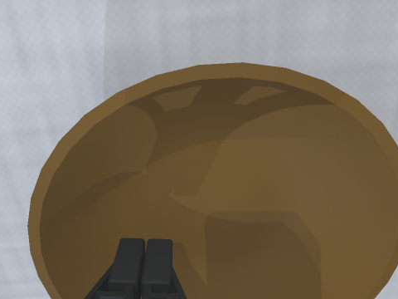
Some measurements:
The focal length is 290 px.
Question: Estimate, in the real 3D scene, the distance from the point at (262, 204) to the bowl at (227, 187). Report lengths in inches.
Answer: About 0.6 in.

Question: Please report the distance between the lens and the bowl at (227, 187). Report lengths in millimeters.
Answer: About 99 mm.

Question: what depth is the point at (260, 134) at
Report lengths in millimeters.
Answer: About 90 mm.

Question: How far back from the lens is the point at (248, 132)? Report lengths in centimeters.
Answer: About 9.0 cm.

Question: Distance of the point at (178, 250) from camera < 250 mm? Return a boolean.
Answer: True

